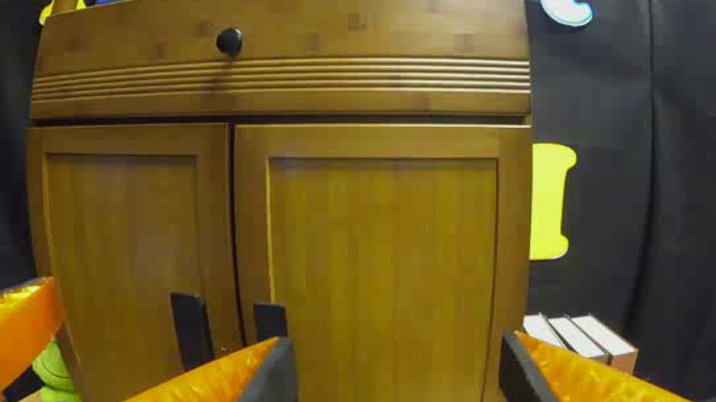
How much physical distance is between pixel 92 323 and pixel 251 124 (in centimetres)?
33.8

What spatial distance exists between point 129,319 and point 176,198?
0.581ft

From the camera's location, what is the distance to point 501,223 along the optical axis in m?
0.37

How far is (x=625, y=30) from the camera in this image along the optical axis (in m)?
0.90

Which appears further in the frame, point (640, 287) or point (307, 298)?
point (640, 287)

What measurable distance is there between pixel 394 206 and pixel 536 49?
0.78 metres

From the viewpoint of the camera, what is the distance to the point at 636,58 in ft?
2.99

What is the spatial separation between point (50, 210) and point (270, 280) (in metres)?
0.28

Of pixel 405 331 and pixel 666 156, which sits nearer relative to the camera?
pixel 405 331

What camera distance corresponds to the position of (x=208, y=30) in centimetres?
37.1

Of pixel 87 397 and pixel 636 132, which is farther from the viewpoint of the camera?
pixel 636 132

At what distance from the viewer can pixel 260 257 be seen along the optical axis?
39.3cm

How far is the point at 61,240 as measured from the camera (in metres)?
0.40

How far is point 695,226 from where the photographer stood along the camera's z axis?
815 mm

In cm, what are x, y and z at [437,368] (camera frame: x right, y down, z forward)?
(7.7, 19.9, 40.1)

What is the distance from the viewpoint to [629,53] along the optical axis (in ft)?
2.98

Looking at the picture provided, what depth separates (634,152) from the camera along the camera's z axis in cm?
94.6

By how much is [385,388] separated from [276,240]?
0.21 meters

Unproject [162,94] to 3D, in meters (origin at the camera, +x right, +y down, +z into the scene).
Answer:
(-0.197, -0.114, 0.377)

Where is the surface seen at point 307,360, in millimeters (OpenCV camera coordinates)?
(-54, 189, 409)

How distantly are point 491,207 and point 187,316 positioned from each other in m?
0.31
